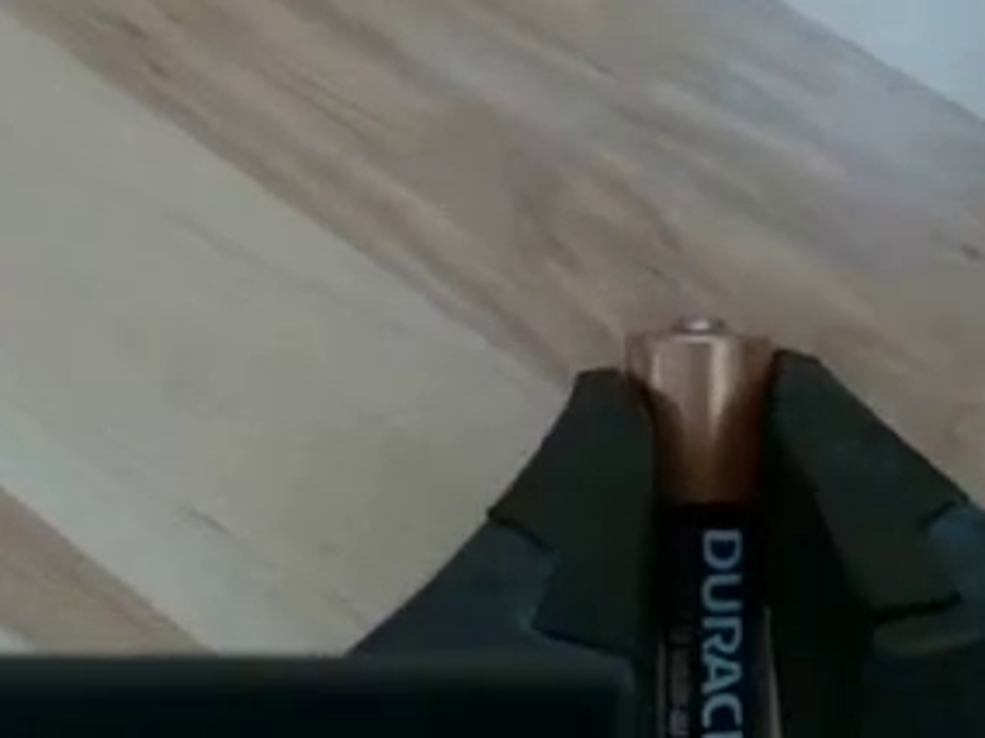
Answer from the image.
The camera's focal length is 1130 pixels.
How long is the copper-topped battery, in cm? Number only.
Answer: 1.5
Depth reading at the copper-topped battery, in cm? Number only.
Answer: 9.2
